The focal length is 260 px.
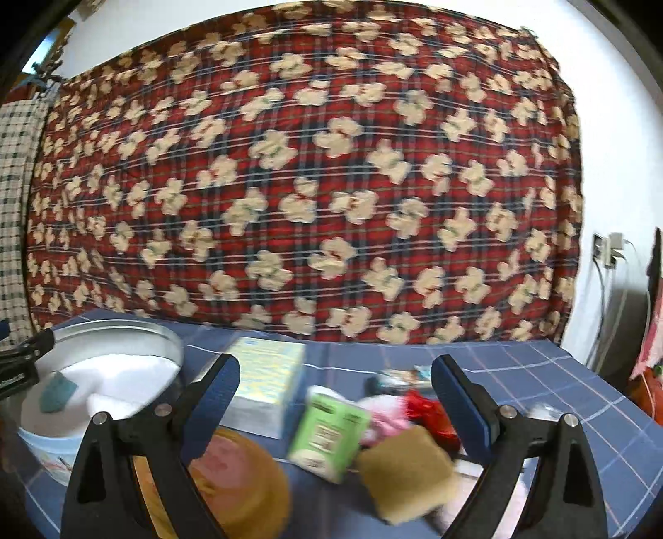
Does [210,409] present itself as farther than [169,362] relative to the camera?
No

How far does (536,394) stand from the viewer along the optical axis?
276 mm

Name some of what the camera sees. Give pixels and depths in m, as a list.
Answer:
- gold-lidded jar (231, 476): 0.118 m
- blue checked tablecloth (538, 372): 0.333 m
- tissue box (269, 381): 0.233 m
- green carton (327, 430): 0.180 m
- tan sponge (404, 476): 0.134 m

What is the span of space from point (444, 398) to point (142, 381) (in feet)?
1.139

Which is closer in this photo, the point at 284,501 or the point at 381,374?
the point at 284,501

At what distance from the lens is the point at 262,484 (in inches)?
4.60

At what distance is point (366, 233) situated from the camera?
42.2 cm

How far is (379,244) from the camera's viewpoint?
428mm

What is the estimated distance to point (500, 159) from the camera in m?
0.395

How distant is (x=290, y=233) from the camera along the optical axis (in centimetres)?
41.5

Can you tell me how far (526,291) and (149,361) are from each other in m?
0.732

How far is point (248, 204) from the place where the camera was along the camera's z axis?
0.394 metres

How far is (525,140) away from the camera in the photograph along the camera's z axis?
14.57 inches

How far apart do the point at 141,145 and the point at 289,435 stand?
585mm

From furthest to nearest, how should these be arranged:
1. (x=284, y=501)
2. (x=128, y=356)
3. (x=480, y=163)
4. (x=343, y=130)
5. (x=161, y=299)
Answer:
(x=161, y=299)
(x=480, y=163)
(x=343, y=130)
(x=128, y=356)
(x=284, y=501)

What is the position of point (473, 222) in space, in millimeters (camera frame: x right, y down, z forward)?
(266, -121, 427)

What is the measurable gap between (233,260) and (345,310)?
220mm

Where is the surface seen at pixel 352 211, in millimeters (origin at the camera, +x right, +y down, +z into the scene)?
(29, -124, 411)
